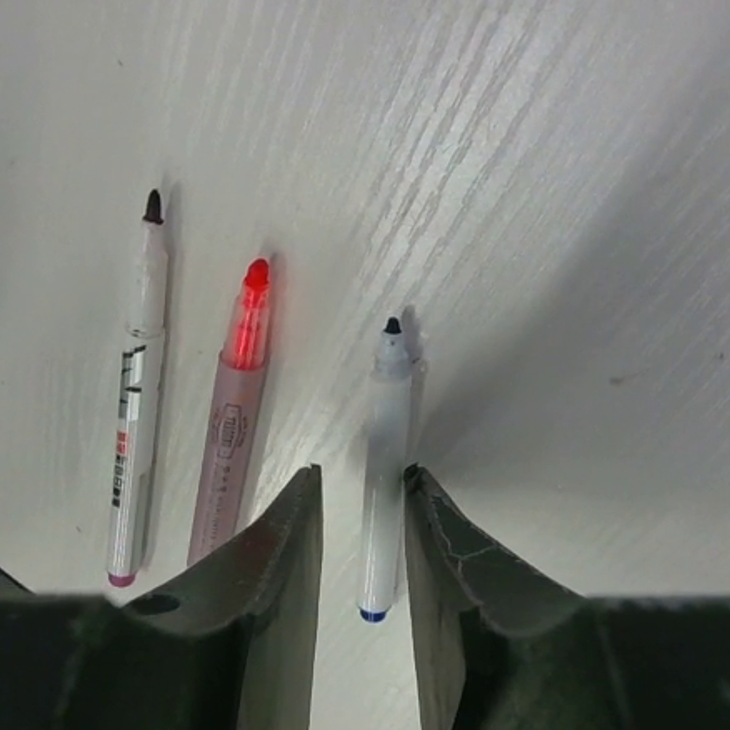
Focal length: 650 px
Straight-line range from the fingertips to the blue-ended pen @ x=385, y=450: 8 millimeters.
